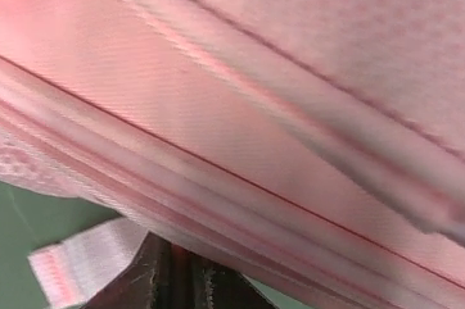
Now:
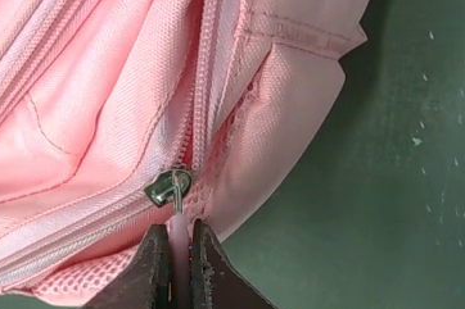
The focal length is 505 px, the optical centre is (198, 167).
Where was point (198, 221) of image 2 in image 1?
moved
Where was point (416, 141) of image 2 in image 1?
out of view
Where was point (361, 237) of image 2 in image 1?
out of view
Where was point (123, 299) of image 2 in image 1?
on the gripper
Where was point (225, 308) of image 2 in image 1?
on the gripper
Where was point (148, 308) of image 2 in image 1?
on the gripper
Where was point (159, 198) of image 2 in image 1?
out of view
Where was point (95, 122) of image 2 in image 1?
out of view
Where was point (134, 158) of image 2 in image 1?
out of view
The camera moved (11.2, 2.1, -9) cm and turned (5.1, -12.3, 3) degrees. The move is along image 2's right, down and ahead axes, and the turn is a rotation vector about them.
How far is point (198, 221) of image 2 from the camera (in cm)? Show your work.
In image 1: it moved, so can't triangulate
Depth by eye ~ 14.2 cm
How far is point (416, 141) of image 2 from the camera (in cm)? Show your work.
In image 1: out of view, so can't triangulate
Depth by eye ~ 17.5 cm
